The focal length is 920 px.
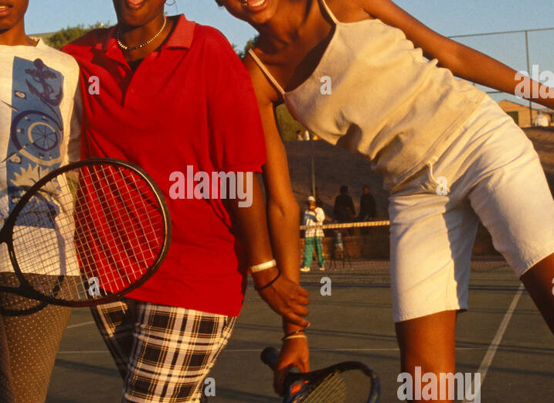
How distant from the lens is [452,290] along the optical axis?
279 centimetres

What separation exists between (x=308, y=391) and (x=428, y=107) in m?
0.94

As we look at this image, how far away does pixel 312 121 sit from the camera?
292 centimetres

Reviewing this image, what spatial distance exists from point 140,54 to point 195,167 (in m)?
0.40

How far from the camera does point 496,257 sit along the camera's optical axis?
1038 inches

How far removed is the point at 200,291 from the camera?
2657 mm

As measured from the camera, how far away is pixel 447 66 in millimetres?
3067

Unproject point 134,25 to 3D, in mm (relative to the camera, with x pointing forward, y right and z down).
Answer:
(2753, -430, -530)

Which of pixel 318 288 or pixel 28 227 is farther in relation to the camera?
pixel 318 288

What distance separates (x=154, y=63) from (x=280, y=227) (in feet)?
2.10

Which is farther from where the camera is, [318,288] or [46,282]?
[318,288]

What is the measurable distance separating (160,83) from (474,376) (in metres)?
4.73

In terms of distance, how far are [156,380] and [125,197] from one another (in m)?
0.54

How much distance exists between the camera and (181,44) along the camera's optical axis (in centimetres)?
272

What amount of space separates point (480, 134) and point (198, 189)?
2.82ft

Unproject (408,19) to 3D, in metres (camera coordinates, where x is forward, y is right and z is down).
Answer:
(3.03, 0.42, -0.59)

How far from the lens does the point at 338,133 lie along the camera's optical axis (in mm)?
2894

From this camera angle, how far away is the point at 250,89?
108 inches

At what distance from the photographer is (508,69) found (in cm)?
302

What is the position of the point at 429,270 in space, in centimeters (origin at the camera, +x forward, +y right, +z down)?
(278, 45, 21)
